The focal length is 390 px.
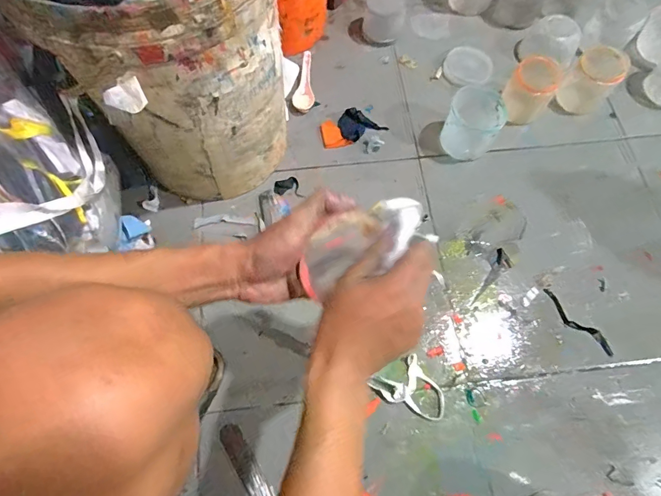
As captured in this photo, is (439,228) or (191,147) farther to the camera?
(439,228)

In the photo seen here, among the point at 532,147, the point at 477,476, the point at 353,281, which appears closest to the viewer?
the point at 353,281

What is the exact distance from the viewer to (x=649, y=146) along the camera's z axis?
73.6 centimetres

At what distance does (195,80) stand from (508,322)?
0.562 m

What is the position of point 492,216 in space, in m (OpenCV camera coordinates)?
(0.283, -0.056, 0.690)

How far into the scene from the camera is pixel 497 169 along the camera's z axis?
72.5 cm

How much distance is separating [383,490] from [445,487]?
0.284ft

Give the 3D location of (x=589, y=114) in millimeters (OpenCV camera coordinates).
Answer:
(501, -258, 764)

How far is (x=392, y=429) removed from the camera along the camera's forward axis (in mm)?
567

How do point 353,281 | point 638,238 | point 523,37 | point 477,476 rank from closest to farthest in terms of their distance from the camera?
1. point 353,281
2. point 477,476
3. point 638,238
4. point 523,37

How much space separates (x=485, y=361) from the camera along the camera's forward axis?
0.605 meters

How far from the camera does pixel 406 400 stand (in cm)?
57.5

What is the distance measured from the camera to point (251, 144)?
1.951 feet

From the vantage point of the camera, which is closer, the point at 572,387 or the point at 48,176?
the point at 48,176

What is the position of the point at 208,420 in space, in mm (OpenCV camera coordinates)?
(-178, 251, 573)

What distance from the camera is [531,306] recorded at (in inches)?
24.96

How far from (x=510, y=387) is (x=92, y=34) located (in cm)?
67.4

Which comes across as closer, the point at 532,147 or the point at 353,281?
the point at 353,281

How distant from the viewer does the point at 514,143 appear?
76.3cm

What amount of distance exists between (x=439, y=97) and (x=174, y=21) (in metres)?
0.558

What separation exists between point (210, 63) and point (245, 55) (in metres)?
0.049

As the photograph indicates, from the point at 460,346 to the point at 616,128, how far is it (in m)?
0.531

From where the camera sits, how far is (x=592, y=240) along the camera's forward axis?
0.674 meters
